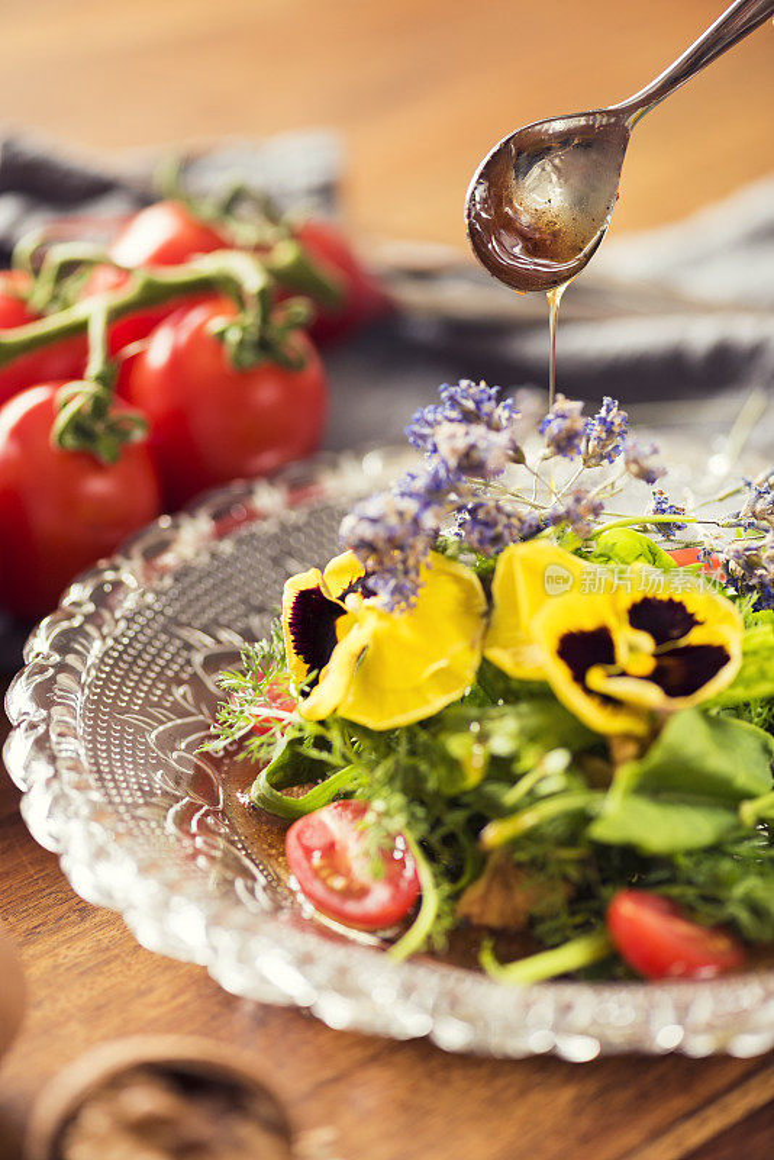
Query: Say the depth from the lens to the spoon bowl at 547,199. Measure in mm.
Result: 414
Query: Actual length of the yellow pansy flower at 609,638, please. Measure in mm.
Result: 43
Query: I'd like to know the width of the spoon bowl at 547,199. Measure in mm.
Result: 29
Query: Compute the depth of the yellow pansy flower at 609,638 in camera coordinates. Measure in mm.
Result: 356
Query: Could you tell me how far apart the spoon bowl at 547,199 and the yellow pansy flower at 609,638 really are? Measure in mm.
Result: 106
